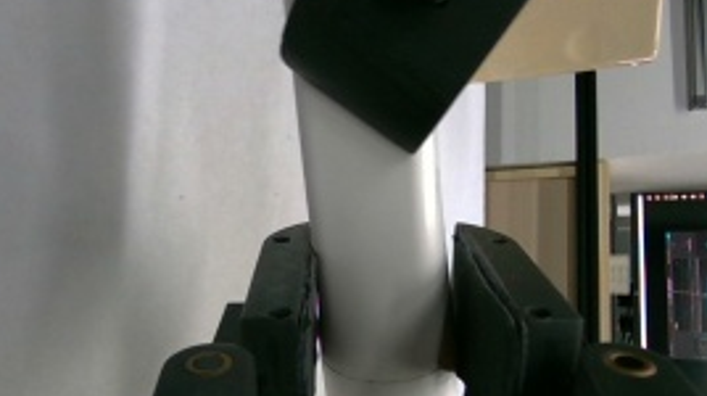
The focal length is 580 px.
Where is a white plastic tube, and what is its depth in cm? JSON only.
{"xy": [373, 204], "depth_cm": 7.7}
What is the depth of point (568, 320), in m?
0.068
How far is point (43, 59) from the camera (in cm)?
9.3
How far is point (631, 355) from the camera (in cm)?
6.8
